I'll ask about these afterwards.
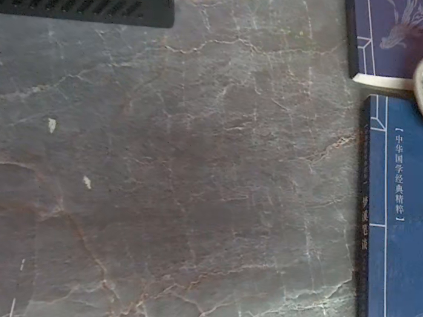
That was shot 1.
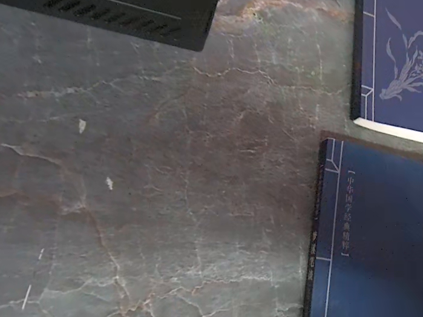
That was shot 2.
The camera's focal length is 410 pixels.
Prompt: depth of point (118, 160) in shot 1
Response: 21.1 cm.

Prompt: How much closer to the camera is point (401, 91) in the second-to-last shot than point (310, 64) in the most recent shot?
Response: 3.6 cm.

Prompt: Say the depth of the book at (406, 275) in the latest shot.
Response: 22.6 cm.

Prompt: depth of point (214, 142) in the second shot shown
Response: 23.4 cm.

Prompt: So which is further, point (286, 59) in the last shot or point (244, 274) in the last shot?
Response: Point (286, 59) in the last shot.

